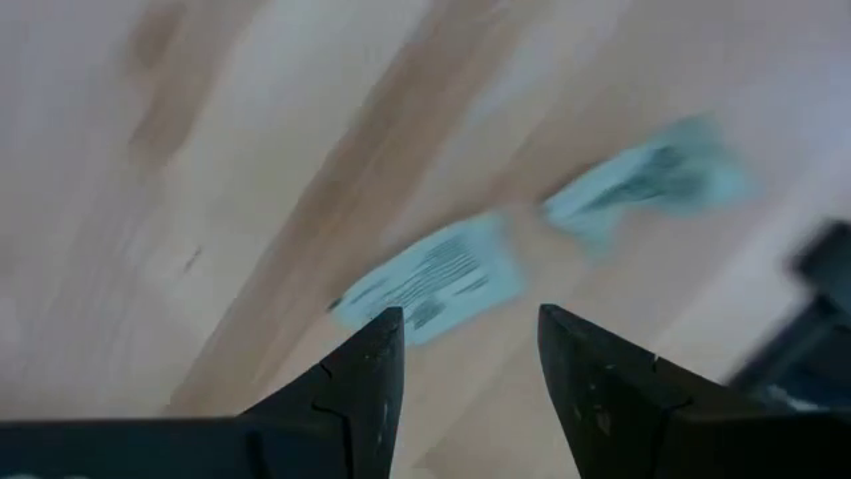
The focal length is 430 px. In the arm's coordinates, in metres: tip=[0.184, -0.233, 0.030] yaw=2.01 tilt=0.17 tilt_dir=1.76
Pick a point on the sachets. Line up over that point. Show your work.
Sachets: pixel (432, 277)
Going straight down, the gripper lands at: (436, 248)
Error right in the picture ≈ -0.001 m
Error up in the picture ≈ -0.011 m
Picture right, in the arm's axes = (cos(yaw), sin(yaw)) = (cos(2.01), sin(2.01)) = (-0.425, 0.905)
Picture up, in the arm's axes = (-sin(yaw), cos(yaw)) = (-0.905, -0.425)
Move = error right × picture right + error up × picture up = -0.001 × (-0.425, 0.905) + (-0.011) × (-0.905, -0.425) = (0.010, 0.004) m
Target = tip + move = (0.184, -0.233) + (0.010, 0.004) = (0.194, -0.229) m
Length of the move = √(0.010² + 0.004²) = 0.011 m
Lined up before the move (within 0.02 m)? 0.011 < 0.02, so yes
